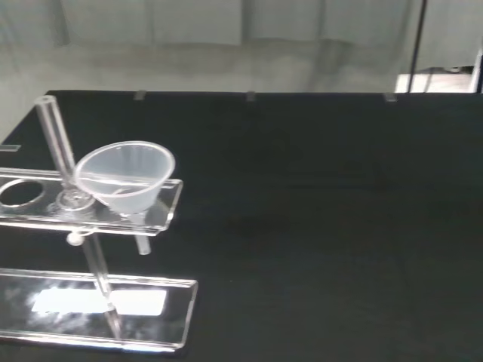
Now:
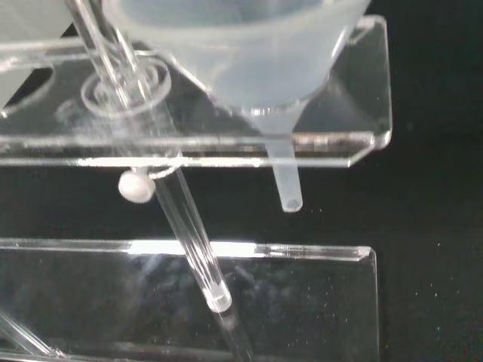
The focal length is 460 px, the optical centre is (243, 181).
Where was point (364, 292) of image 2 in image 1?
[188, 302]
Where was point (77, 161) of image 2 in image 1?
[54, 227]
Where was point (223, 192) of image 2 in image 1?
[121, 246]
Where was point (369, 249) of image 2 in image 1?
[195, 281]
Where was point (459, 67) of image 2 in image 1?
[271, 183]
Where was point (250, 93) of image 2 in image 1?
[122, 209]
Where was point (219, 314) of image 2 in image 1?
[107, 311]
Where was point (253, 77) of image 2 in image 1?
[123, 205]
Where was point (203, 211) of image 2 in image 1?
[107, 257]
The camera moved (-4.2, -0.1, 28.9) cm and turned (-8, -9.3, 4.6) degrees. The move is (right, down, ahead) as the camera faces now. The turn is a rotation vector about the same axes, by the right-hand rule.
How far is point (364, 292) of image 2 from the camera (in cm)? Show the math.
Same point in image 1: (188, 302)
Lens distortion: small
Corrected for the turn = (188, 302) rotated by (8, 9.3, -4.6) degrees = (270, 236)
Parallax in x = 270 - 364 = -94 px
Pixels from centre = 270 - 243 = 27 px
Depth = (focal length * move right - pixels from centre * move ahead) / parallax = (460 * (-4.2) - 27 * 28.9) / (-94) = (-1932 - 780.3) / (-94) = -2712.3 / (-94) = 28.9 cm
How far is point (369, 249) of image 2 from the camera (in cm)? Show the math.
Same point in image 1: (195, 281)
Lens distortion: small
Corrected for the turn = (195, 281) rotated by (8, 9.3, -4.6) degrees = (276, 216)
Parallax in x = 276 - 369 = -93 px
Pixels from centre = 276 - 243 = 33 px
Depth = (focal length * move right - pixels from centre * move ahead) / parallax = (460 * (-4.2) - 33 * 28.9) / (-93) = (-1932 - 953.7) / (-93) = -2885.7 / (-93) = 31.0 cm
